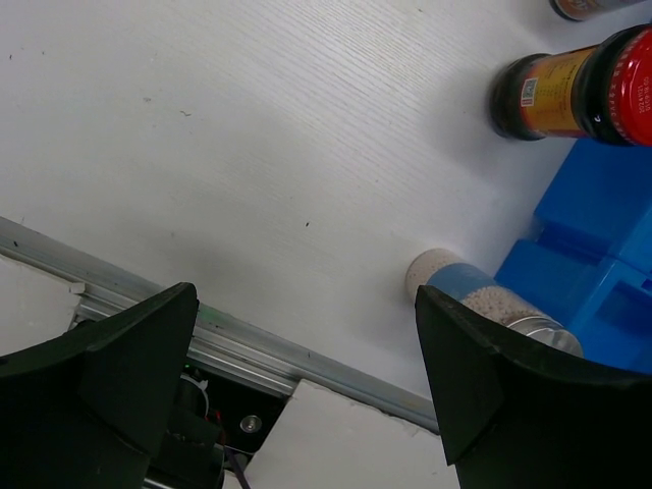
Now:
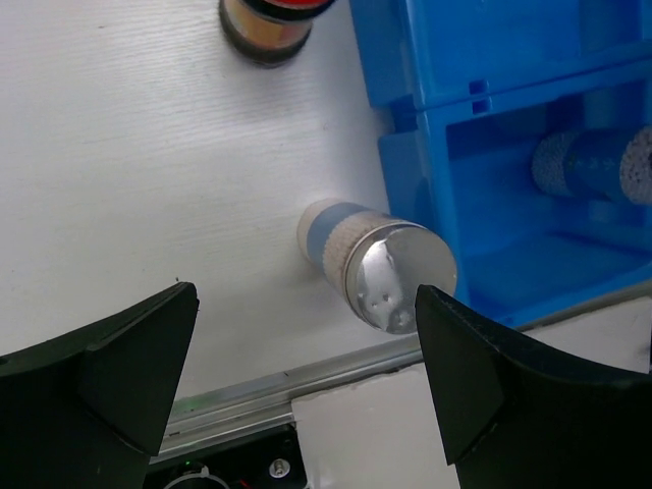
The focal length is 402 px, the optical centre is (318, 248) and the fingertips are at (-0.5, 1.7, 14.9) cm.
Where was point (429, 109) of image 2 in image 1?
[620, 260]
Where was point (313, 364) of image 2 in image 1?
[336, 362]
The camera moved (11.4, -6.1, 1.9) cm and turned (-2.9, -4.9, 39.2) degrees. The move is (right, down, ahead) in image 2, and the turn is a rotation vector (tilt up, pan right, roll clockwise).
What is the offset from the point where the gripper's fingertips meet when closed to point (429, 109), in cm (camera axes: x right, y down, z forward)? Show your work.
In image 1: (620, 260)
Lens distortion: small
With the camera's turn undone = (620, 260) rotated by (2.9, 4.9, -39.2) degrees = (605, 20)
Parallax in x = 605 − 429 = 176 px
Pixels from centre = 605 − 318 = 287 px
Depth = (focal length × move right − pixels from centre × move ahead) ÷ parallax = (402 × 11.4 − 287 × 1.9) ÷ 176 = (4582.8 − 545.3) ÷ 176 = 4037.5 ÷ 176 = 22.9 cm
Right of the camera = (x − centre x) × depth ÷ focal length = (429 − 318) × 22.9 ÷ 402 = 6.3 cm
Down from the camera = (y − centre y) × depth ÷ focal length = (109 − 248) × 22.9 ÷ 402 = -7.9 cm
From the fingertips = (right, down, depth) − fingertips = (6.3, -7.9, 22.9) − (-0.5, 1.7, 14.9) = (6.8, -9.6, 8.0) cm
Between the fingers? no
